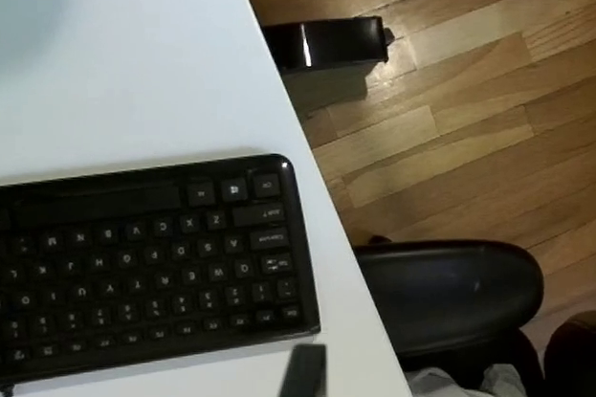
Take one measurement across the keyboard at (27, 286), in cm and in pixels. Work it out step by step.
Actual span ~ 13.7 cm
Edges: (12, 186), (41, 378)
Apparent span = sqrt((41 - 12)**2 + (378 - 186)**2) = 194 px
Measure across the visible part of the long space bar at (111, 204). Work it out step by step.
Actual span ~ 11.3 cm
Edges: (14, 217), (179, 195)
Apparent span = sqrt((179 - 14)**2 + (217 - 195)**2) = 166 px
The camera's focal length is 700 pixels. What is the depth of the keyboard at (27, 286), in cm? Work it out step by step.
Depth = focal length * actual span / apparent span = 700 * 13.7 / 194 = 49.4 cm
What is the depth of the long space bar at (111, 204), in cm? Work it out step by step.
Depth = focal length * actual span / apparent span = 700 * 11.3 / 166 = 47.7 cm
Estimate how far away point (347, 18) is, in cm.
112.6
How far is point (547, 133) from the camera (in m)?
1.314
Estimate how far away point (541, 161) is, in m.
1.316
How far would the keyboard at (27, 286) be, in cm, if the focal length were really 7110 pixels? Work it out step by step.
Depth = focal length * actual span / apparent span = 7110 * 13.7 / 194 = 502.1 cm
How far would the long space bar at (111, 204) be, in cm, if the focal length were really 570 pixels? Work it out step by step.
Depth = focal length * actual span / apparent span = 570 * 11.3 / 166 = 38.8 cm
